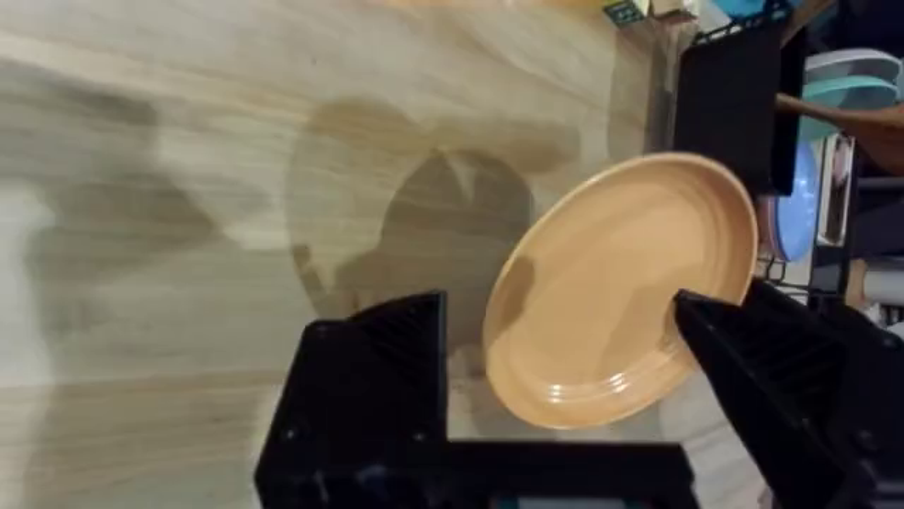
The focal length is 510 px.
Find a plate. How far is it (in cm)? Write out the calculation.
Position in the image: (622, 290)
Edge pixels: (523, 419), (711, 159)
Apparent size = √((711 − 523)² + (419 − 159)²) = 321 px
True size ≈ 17.0 cm
Depth = focal length × true size ÷ apparent size = 510 × 17.0 ÷ 321 = 27.0 cm
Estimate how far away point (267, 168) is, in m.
0.288
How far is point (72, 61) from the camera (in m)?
0.228
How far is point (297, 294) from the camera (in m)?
0.305
